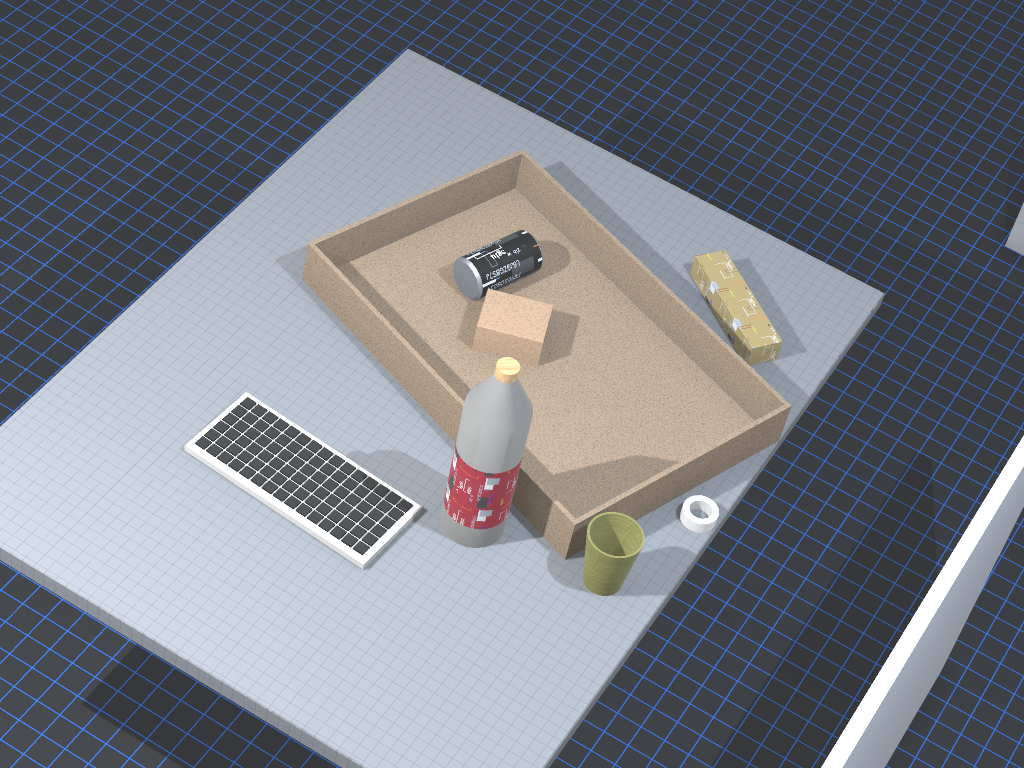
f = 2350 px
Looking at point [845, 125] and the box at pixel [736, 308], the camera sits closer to the box at pixel [736, 308].
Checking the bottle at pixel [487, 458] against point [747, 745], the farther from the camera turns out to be point [747, 745].
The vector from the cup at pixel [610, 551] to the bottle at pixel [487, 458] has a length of 0.8 feet.
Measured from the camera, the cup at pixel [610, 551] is 10.2 feet away.
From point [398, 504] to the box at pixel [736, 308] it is 2.1 feet.
